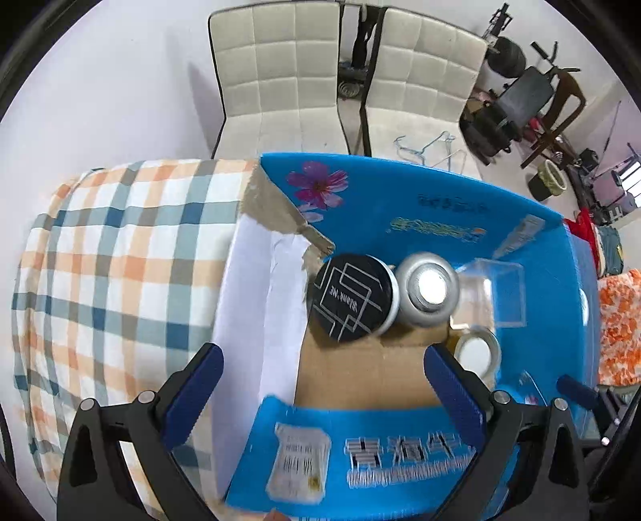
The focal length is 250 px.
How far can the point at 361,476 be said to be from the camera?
13.5 centimetres

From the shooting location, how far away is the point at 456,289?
0.202m

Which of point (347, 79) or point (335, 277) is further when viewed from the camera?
point (347, 79)

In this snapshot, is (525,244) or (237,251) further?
(525,244)

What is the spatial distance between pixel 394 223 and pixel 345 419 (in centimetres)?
18.9

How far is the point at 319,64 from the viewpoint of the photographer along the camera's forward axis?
566 mm

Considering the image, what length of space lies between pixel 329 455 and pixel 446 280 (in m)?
0.181

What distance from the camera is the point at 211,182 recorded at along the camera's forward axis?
0.898 feet

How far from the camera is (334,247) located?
9.53 inches

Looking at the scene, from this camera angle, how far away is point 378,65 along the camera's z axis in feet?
1.869

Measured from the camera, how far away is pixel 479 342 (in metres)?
0.213

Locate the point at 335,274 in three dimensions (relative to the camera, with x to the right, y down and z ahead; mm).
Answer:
(11, 2, 209)

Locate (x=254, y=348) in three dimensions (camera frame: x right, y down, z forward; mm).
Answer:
(-53, 60, 180)

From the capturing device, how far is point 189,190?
270mm

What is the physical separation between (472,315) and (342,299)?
16.5cm

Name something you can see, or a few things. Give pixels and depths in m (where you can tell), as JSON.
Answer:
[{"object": "checked cloth", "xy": [120, 261], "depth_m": 0.238}, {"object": "clear plastic cube", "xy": [493, 293]}, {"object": "silver round tin", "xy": [427, 291], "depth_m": 0.199}, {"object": "open blue cardboard box", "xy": [401, 200], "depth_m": 0.192}, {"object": "black-lidded round tin", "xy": [353, 299], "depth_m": 0.197}]

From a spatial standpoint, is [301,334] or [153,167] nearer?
[301,334]

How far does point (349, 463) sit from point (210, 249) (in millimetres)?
250
